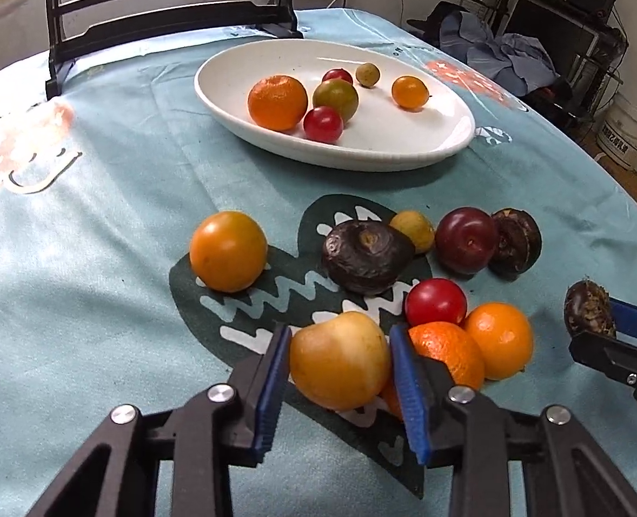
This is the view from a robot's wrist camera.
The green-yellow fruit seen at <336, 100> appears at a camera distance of 239 mm.
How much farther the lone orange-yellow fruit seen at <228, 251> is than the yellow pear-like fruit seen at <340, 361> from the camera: 35 mm.
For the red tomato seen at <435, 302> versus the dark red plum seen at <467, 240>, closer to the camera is the red tomato.
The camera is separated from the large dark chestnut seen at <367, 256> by 163 mm.
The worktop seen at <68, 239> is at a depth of 162 mm.
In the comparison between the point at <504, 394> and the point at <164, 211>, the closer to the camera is the point at <504, 394>.
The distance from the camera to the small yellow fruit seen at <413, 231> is 182 mm.
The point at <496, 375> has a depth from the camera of 133 mm.
